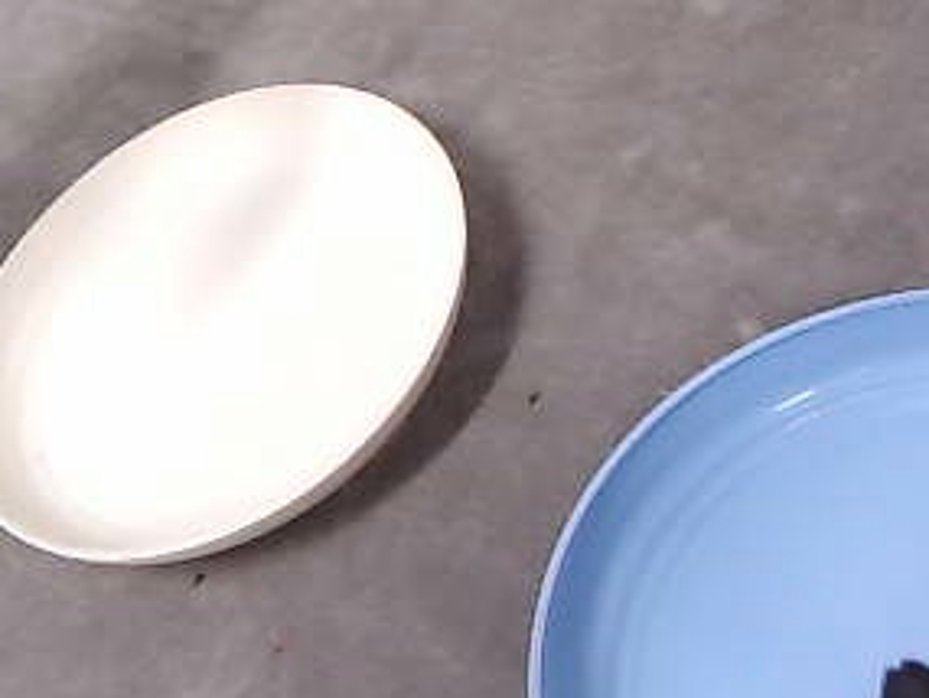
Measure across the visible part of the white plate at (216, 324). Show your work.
True span: about 19.5 cm
Edge pixels: (9, 531), (420, 121)
Span in pixels = sqrt((420 - 9)^2 + (531 - 121)^2) = 581 px
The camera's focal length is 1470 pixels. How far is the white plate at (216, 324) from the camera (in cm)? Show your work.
Depth = focal length * true span / span in pixels = 1470 * 19.5 / 581 = 49.3 cm
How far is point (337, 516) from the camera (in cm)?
45.7
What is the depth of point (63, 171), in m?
0.622
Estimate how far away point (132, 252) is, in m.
0.557
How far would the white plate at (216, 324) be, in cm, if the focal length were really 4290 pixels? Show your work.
Depth = focal length * true span / span in pixels = 4290 * 19.5 / 581 = 144.0 cm
